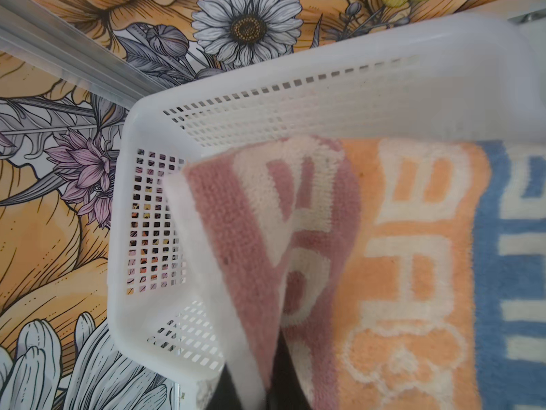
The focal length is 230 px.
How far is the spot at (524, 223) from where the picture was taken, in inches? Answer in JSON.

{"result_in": 4.1}

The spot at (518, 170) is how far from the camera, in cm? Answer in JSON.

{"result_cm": 10.2}

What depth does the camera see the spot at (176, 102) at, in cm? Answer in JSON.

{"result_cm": 23.8}

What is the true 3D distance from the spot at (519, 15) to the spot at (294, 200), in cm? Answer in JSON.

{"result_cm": 31.9}

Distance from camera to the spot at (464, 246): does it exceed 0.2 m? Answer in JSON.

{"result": false}

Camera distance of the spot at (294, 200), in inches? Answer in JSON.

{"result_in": 3.1}

